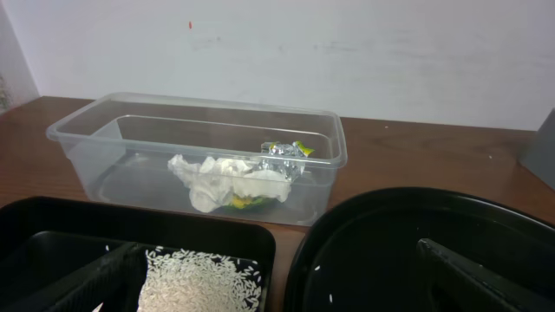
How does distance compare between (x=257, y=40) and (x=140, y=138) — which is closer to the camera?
(x=140, y=138)

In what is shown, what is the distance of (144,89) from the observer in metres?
0.620

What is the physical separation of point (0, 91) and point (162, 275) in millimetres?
592

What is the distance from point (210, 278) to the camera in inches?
10.53

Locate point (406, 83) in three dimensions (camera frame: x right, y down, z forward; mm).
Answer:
(258, -149, 571)

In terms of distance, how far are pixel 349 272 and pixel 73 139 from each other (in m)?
0.314

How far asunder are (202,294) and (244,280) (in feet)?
0.129

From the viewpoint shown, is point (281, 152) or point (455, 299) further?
point (281, 152)

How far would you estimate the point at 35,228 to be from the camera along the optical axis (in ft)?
0.973

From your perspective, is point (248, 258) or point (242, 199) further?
point (242, 199)

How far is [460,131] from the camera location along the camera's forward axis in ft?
1.921

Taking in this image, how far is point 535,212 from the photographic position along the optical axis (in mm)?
378

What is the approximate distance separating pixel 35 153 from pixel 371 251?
1.663 ft

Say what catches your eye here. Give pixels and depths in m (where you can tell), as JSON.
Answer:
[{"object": "wrapper", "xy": [286, 149]}, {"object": "crumpled napkin", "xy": [231, 177], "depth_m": 0.304}]

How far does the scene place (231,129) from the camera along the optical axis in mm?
407

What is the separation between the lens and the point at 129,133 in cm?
41.6

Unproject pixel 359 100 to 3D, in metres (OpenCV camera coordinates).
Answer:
(0.169, -0.120, 0.596)

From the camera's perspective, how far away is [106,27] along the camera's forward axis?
1.832 ft
